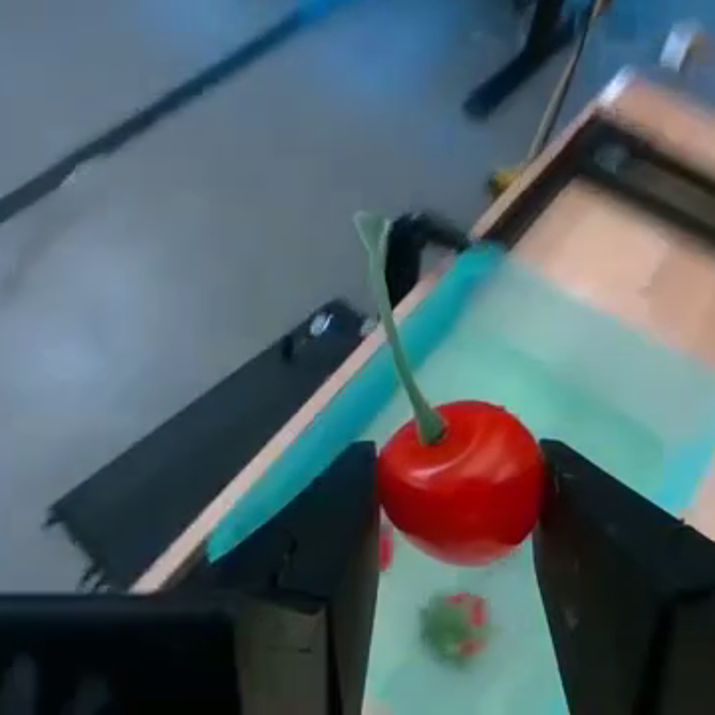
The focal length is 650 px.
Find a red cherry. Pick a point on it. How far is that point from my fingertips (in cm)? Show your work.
Where the fingertips would meet: pixel (458, 477), depth: about 11.0 cm
Red cherry: pixel (457, 477), depth: about 8.9 cm
Ahead = object depth - fingertip depth = 8.9 - 11.0 = -2.1 cm
Right of the fingertips: about -0.2 cm
Down from the fingertips: about -0.3 cm
Straight-line distance = sqrt(ahead^2 + right^2 + down^2) = sqrt((-2.1)^2 + (-0.2)^2 + (-0.3)^2) = 2.1 cm
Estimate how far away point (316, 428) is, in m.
0.34
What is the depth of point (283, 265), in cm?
157.6
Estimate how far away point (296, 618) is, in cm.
5.3
